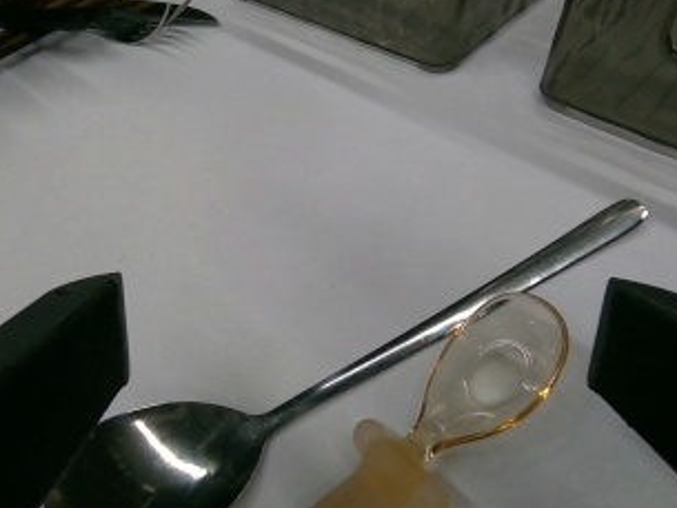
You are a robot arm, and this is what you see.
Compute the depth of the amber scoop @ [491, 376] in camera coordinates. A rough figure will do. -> 128 millimeters
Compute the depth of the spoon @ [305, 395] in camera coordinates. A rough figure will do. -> 132 millimeters
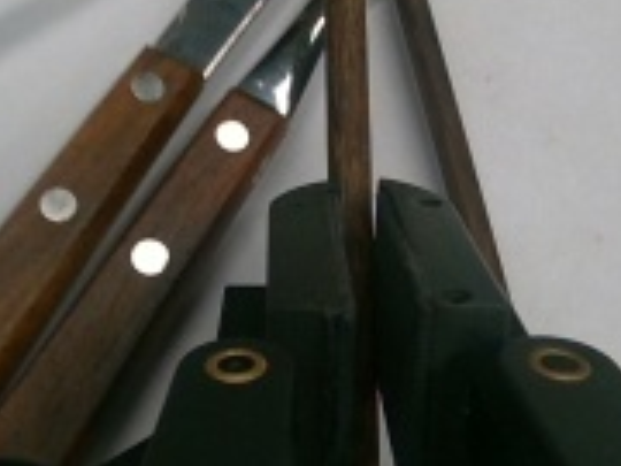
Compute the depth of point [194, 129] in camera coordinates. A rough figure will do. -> 141 millimeters
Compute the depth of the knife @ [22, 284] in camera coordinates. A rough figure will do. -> 117 millimeters
